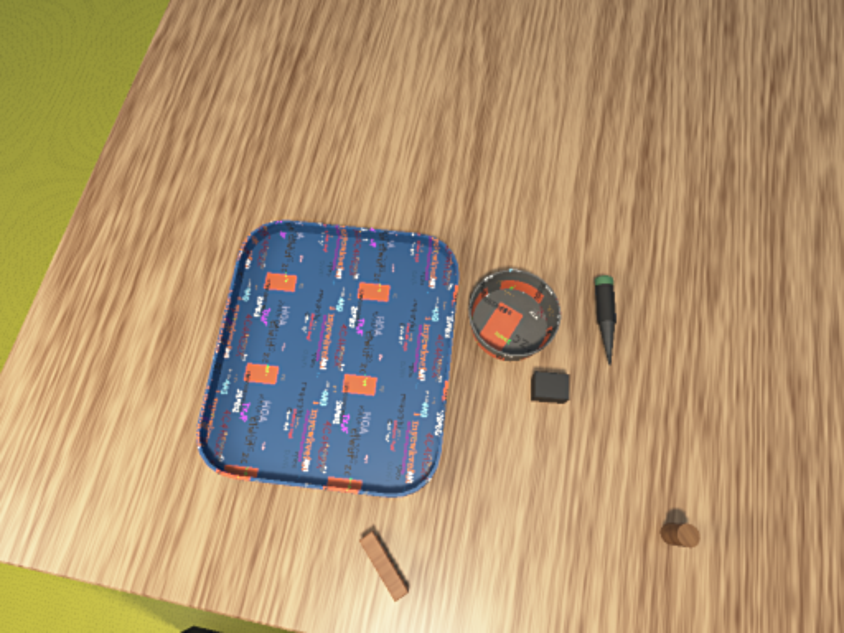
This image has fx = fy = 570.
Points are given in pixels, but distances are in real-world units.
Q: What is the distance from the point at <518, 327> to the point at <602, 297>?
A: 0.085 metres
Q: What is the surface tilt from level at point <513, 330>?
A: 0°
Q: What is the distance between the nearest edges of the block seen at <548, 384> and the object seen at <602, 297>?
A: 0.042 metres
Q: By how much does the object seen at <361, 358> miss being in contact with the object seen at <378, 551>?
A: 0.028 metres
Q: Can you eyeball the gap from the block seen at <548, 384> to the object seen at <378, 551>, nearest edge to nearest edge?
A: 0.182 metres
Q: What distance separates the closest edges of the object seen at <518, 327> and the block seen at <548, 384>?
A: 0.014 metres
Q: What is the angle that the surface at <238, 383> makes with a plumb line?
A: 90°
